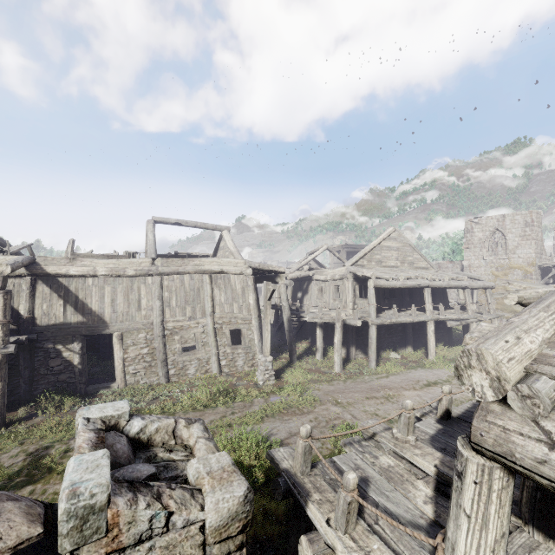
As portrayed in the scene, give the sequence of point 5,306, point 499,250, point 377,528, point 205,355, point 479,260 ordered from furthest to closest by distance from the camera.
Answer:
1. point 499,250
2. point 479,260
3. point 205,355
4. point 5,306
5. point 377,528

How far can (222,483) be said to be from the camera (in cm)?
257

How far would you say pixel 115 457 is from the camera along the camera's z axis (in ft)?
8.92

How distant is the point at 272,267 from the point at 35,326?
1090cm

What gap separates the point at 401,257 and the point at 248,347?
13.3m

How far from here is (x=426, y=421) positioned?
6.10 meters

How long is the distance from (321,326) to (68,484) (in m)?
15.9

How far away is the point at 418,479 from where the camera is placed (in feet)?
15.1

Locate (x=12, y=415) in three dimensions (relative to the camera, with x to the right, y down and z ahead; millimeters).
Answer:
(-9256, 4833, 9695)

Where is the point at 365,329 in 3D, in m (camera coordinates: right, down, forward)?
(5.85, 3.49, 18.45)

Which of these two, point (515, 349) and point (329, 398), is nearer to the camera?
point (515, 349)

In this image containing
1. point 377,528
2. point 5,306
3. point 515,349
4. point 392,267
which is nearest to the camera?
point 515,349

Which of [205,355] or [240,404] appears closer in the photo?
[240,404]

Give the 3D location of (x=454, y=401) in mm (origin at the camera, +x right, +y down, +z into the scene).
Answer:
(7224, 5034, 11305)

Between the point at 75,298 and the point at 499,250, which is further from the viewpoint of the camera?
the point at 499,250

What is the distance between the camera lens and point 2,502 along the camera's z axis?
2.29 meters

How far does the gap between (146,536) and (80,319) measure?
12165mm

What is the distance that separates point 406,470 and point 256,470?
3689 mm

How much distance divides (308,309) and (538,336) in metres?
16.4

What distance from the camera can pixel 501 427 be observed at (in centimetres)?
215

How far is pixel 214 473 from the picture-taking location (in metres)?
2.70

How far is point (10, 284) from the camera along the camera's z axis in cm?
1089

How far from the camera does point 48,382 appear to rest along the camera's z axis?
36.6 ft
